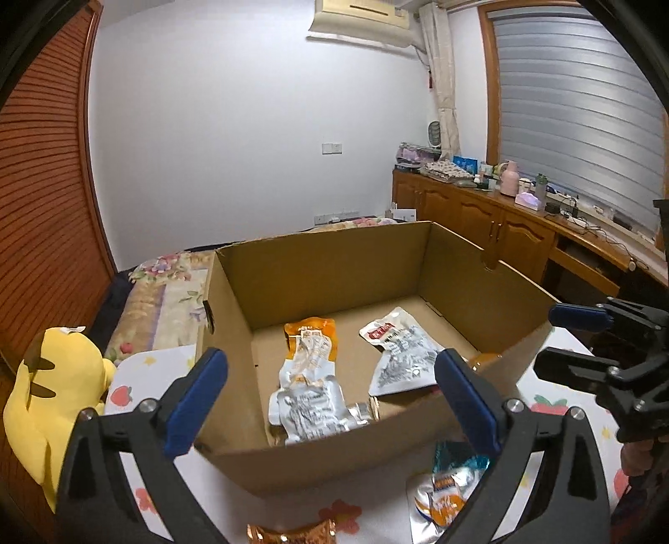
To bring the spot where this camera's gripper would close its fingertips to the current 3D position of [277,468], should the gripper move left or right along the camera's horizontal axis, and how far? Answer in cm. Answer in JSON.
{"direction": "left", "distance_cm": 3.0}

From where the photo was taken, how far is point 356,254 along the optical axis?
0.335m

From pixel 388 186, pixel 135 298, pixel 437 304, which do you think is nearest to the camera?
pixel 437 304

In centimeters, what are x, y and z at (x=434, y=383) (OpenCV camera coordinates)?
(10.0, 10.3, 22.2)

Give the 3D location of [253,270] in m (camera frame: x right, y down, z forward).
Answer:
(-0.095, -0.008, 0.297)

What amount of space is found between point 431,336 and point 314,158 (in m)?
1.870

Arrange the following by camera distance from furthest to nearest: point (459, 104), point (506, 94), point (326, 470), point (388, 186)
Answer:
1. point (388, 186)
2. point (459, 104)
3. point (506, 94)
4. point (326, 470)

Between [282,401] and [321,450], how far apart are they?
4.17 inches

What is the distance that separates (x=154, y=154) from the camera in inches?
53.98

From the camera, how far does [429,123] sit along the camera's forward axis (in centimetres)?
200.7

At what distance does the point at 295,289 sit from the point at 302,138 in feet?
5.897

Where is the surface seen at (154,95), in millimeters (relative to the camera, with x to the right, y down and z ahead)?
(-1268, -1296, 1138)

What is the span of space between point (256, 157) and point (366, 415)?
6.250 feet

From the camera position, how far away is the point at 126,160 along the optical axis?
128.7 centimetres

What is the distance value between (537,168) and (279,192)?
6.394 feet

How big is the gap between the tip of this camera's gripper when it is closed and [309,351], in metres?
0.152

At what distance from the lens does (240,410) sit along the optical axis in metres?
0.165

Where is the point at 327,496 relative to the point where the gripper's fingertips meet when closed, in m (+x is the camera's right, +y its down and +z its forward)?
(-0.004, 0.144, 0.023)

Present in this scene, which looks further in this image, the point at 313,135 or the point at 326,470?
the point at 313,135

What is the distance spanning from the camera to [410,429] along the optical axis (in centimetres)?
13.5

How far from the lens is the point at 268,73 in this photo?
4.566 feet

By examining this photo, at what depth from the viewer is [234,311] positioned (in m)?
0.275

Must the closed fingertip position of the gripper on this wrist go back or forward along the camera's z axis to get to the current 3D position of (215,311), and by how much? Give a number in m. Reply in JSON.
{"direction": "forward", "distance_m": 0.071}

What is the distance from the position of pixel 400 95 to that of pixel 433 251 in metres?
2.173

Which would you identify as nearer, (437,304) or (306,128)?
(437,304)

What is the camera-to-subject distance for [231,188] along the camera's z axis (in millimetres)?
1748
